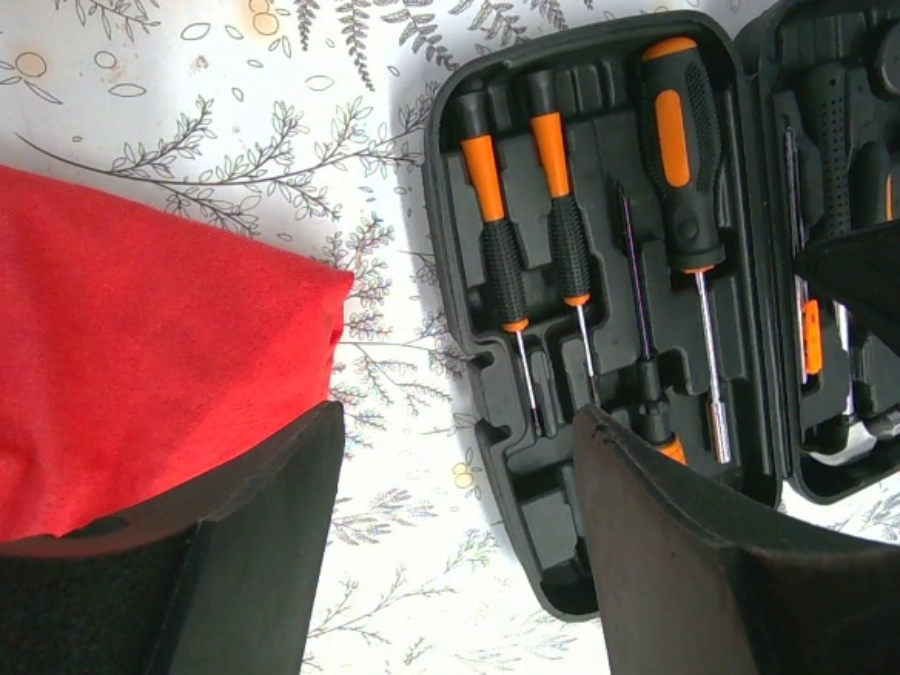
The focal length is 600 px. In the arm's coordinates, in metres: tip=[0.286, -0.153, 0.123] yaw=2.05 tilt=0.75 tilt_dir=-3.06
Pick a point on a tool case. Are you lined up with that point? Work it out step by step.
Tool case: at (777, 87)
Going straight down, the gripper lands at: (369, 334)
Error right in the picture ≈ 0.195 m
Error up in the picture ≈ 0.111 m
Picture right, in the arm's axes = (cos(yaw), sin(yaw)) = (cos(2.05), sin(2.05)) = (-0.461, 0.887)
Picture up, in the arm's axes = (-sin(yaw), cos(yaw)) = (-0.887, -0.461)
Move = error right · picture right + error up · picture up = 0.195 · (-0.461, 0.887) + 0.111 · (-0.887, -0.461) = (-0.188, 0.122) m
Target = tip + move = (0.286, -0.153) + (-0.188, 0.122) = (0.098, -0.031) m
Distance to move = √((-0.188)² + 0.122²) = 0.224 m
Lined up (within 0.02 m)? 0.224 ≥ 0.02, so no
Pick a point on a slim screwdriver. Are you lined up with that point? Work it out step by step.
Slim screwdriver: at (567, 236)
Going straight down, the gripper lands at: (369, 334)
Error right in the picture ≈ 0.077 m
Error up in the picture ≈ 0.041 m
Picture right, in the arm's axes = (cos(yaw), sin(yaw)) = (cos(2.05), sin(2.05)) = (-0.461, 0.887)
Picture up, in the arm's axes = (-sin(yaw), cos(yaw)) = (-0.887, -0.461)
Move = error right · picture right + error up · picture up = 0.077 · (-0.461, 0.887) + 0.041 · (-0.887, -0.461) = (-0.072, 0.049) m
Target = tip + move = (0.286, -0.153) + (-0.072, 0.049) = (0.214, -0.104) m
Distance to move = √((-0.072)² + 0.049²) = 0.087 m
Lined up (within 0.02 m)? 0.087 ≥ 0.02, so no
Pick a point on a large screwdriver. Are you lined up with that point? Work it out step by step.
Large screwdriver: at (680, 130)
Going straight down, the gripper lands at: (369, 334)
Error right in the picture ≈ 0.123 m
Error up in the picture ≈ 0.084 m
Picture right, in the arm's axes = (cos(yaw), sin(yaw)) = (cos(2.05), sin(2.05)) = (-0.461, 0.887)
Picture up, in the arm's axes = (-sin(yaw), cos(yaw)) = (-0.887, -0.461)
Move = error right · picture right + error up · picture up = 0.123 · (-0.461, 0.887) + 0.084 · (-0.887, -0.461) = (-0.131, 0.070) m
Target = tip + move = (0.286, -0.153) + (-0.131, 0.070) = (0.155, -0.083) m
Distance to move = √((-0.131)² + 0.070²) = 0.149 m
Lined up (within 0.02 m)? 0.149 ≥ 0.02, so no
